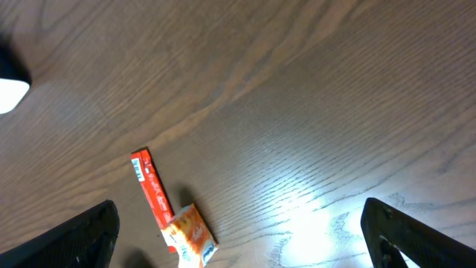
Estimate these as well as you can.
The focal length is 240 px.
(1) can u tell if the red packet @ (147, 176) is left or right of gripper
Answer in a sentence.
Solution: With the gripper as reference, the red packet @ (147, 176) sits to the left.
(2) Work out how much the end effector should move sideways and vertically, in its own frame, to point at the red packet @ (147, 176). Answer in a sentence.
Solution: To line the gripper up with the red packet @ (147, 176) in its own frame, it should move 12.5 centimetres to the left and 12.4 centimetres down.
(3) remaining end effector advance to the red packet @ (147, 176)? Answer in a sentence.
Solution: In the gripper's forward direction, the gap from the tips to the red packet @ (147, 176) measures 20.9 centimetres.
